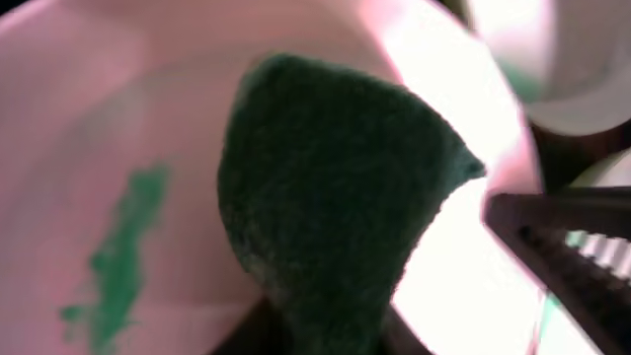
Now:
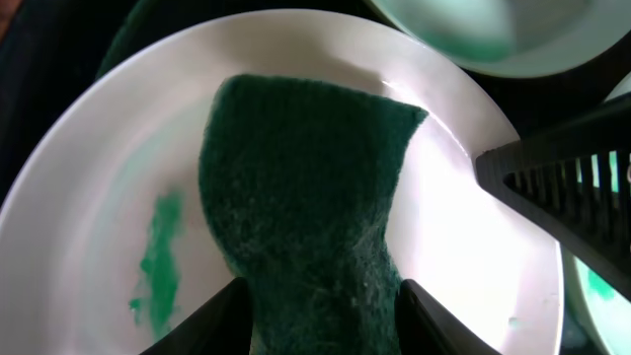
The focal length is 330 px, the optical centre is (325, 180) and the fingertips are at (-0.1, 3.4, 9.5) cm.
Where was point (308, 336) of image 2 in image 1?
out of view
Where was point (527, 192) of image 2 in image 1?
[539, 248]
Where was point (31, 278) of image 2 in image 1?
out of view
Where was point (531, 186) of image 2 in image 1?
[545, 244]
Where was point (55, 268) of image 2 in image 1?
out of view
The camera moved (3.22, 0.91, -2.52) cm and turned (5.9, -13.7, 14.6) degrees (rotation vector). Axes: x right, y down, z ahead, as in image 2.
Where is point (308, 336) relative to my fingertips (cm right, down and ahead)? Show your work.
Same point in image 1: out of view, so can't triangulate
Estimated depth ~ 8.6 cm
Right of the camera = (x - centre x) * depth / focal length = (308 - 325) * 8.6 / 330 = -0.4 cm
Down from the camera = (y - centre y) * depth / focal length = (336 - 180) * 8.6 / 330 = 4.1 cm
Offset = (right, down, depth) - fingertips = (-0.4, 4.1, 8.6) - (-0.1, 3.4, 9.5) = (-0.3, 0.7, -0.9) cm
If I closed now, would that point be between the fingertips? yes
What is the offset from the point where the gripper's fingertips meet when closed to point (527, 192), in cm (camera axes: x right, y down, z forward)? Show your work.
Same point in image 1: (539, 248)
Lens distortion: small
With the camera's turn undone = (539, 248) rotated by (-5.9, 13.7, -14.6) degrees = (700, 221)
Disparity in x = 700 - 527 = 173 px
Pixels from centre = 700 - 325 = 375 px
Depth = (focal length * move right - pixels from centre * move ahead) / disparity = (330 * 3.22 - 375 * (-2.52)) / 173 = (1062.6 - (-945)) / 173 = 2007.6 / 173 = 11.6 cm
Right of the camera = (x - centre x) * depth / focal length = (527 - 325) * 11.6 / 330 = 7.1 cm
Down from the camera = (y - centre y) * depth / focal length = (192 - 180) * 11.6 / 330 = 0.4 cm
Offset = (right, down, depth) - fingertips = (7.1, 0.4, 11.6) - (-0.1, 3.4, 9.5) = (7.2, -3.0, 2.1) cm
If I closed now, would that point be between the fingertips? no
